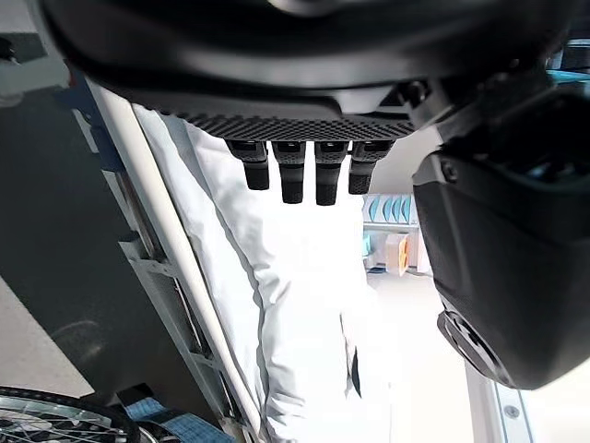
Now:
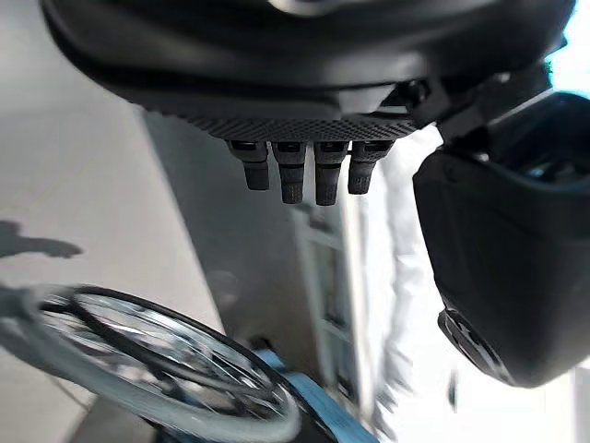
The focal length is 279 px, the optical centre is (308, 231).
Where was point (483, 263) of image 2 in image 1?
on the gripper
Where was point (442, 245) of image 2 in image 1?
on the gripper
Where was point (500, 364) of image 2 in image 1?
on the gripper
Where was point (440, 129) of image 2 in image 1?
on the gripper
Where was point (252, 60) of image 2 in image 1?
on the gripper
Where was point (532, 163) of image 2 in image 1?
on the gripper
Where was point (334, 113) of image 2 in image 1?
on the gripper
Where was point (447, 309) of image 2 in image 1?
on the gripper
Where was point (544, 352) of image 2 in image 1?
on the gripper
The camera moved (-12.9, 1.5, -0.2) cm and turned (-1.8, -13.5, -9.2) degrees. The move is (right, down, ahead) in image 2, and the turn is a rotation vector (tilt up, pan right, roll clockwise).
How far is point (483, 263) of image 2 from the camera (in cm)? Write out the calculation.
In image 1: it moves with the camera, so can't triangulate
Depth ≈ 6.5 cm
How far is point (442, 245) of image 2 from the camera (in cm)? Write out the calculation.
In image 1: it moves with the camera, so can't triangulate
Depth ≈ 7.5 cm
